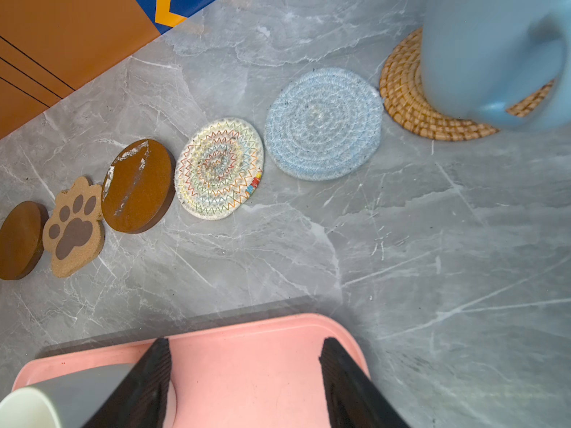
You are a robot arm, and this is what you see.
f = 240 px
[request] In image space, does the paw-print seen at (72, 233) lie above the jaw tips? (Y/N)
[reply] Y.
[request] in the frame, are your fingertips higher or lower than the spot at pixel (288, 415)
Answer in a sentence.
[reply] In the frame, the fingertips appear higher than the spot at pixel (288, 415).
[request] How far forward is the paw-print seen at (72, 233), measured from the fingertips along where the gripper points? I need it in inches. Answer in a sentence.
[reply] In the pointing direction, the distance still to close between the jaws and the paw-print seen at (72, 233) is 8.3 inches.
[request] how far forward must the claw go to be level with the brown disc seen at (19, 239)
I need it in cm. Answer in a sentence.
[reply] Depth-wise, along the approach, the brown disc seen at (19, 239) lies in front of the fingers by 24.0 centimetres.
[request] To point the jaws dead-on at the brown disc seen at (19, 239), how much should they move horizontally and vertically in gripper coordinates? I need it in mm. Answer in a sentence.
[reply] The in-plane displacement from the gripper axis to the brown disc seen at (19, 239) amounts to 330 millimetres to the left and 107 millimetres down.
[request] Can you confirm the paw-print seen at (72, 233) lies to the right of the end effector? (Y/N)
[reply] N
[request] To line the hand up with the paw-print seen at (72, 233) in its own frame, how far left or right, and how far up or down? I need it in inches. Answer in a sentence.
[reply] The sideways and vertical offset from the gripper's axis to the paw-print seen at (72, 233) is 8.9 inches to the left and 3.1 inches down.
